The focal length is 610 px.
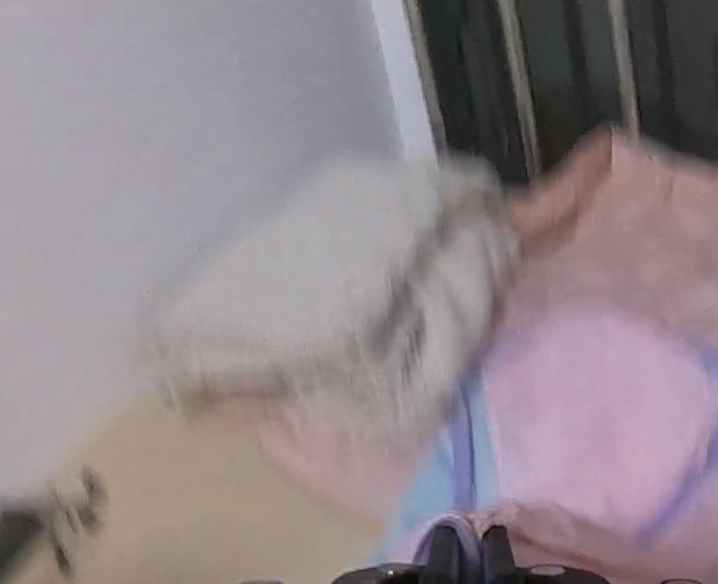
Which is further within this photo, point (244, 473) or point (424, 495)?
point (244, 473)

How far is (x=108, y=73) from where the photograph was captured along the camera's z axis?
59.5cm

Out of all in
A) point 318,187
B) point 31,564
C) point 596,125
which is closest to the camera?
point 31,564

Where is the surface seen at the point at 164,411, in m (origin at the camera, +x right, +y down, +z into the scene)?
(-0.191, 0.109, 0.578)

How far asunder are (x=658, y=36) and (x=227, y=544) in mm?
686

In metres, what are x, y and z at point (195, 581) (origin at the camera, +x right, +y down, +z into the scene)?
(-0.111, 0.178, 0.359)

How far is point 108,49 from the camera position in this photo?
1.934ft

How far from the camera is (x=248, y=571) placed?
1.163ft

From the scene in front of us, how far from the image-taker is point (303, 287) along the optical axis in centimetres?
50.3

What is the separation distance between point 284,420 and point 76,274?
0.941 ft

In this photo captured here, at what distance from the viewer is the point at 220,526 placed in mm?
401

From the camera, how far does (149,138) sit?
0.644m

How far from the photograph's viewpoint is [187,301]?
0.575m

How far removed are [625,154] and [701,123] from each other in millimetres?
124

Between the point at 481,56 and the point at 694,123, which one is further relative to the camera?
the point at 481,56

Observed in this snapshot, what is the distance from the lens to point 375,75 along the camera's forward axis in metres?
0.921

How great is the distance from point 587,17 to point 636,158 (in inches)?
7.84

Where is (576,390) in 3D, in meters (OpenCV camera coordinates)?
(0.151, 0.067, 0.410)

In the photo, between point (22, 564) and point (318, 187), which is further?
point (318, 187)

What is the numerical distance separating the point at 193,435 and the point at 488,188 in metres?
0.356

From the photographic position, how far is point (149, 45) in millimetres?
627

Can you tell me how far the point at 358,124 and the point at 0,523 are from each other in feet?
2.280

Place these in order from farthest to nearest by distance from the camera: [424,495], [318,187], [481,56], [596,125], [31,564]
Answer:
[481,56], [596,125], [318,187], [31,564], [424,495]
